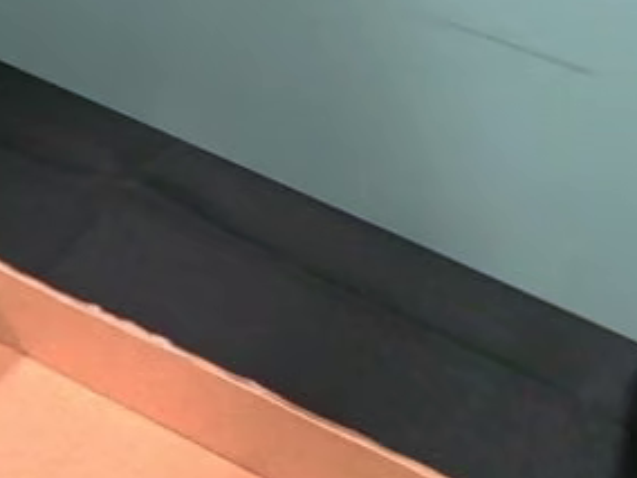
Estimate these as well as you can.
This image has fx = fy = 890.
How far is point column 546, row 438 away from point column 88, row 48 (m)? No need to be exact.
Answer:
Approximately 0.58 m
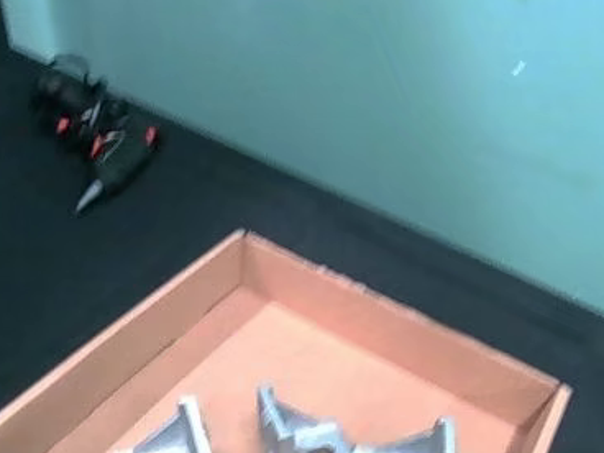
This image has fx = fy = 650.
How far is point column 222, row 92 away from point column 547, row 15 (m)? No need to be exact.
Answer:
Approximately 0.43 m
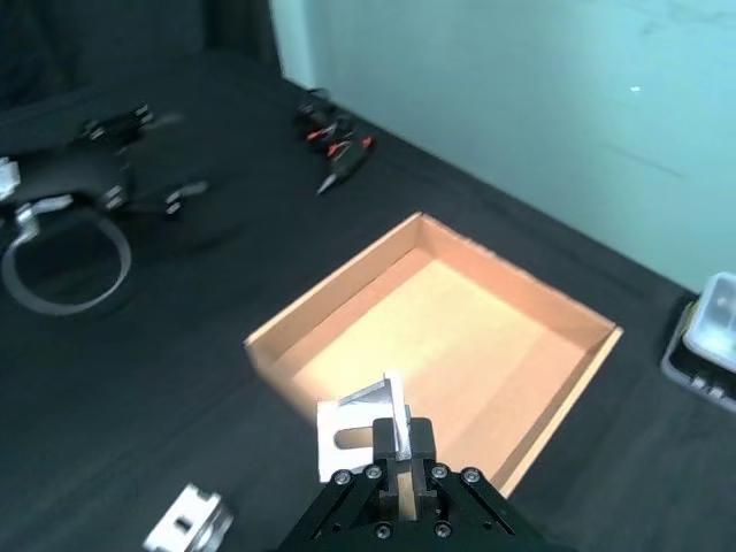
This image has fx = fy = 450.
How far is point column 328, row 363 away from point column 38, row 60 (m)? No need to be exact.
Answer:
Approximately 0.69 m
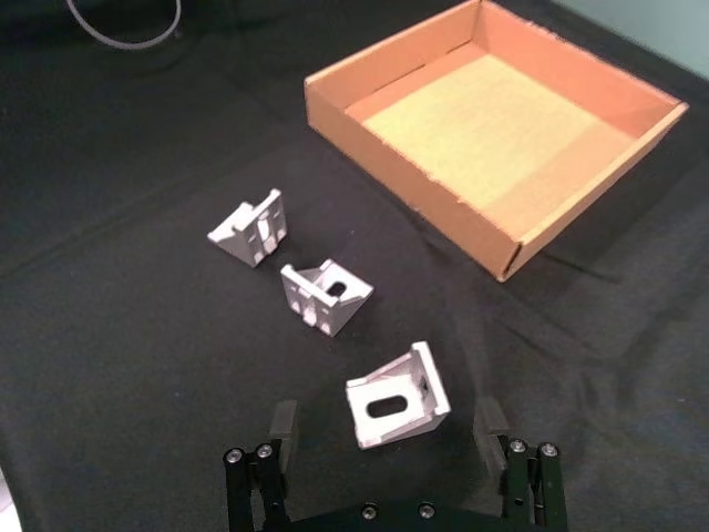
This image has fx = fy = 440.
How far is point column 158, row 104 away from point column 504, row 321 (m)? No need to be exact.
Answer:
Approximately 0.32 m
